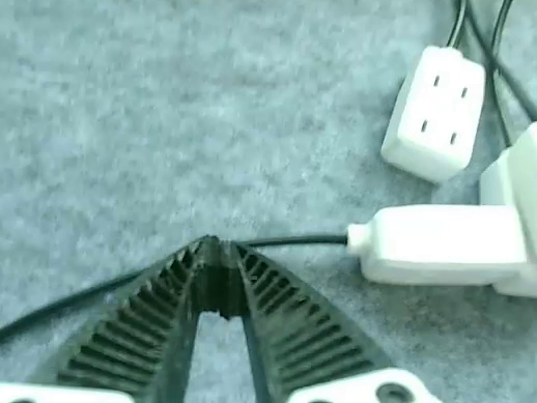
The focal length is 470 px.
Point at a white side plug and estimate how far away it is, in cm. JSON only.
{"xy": [431, 131], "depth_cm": 17.7}
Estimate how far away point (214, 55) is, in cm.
20.3
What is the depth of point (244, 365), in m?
0.16
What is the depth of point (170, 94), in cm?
19.3
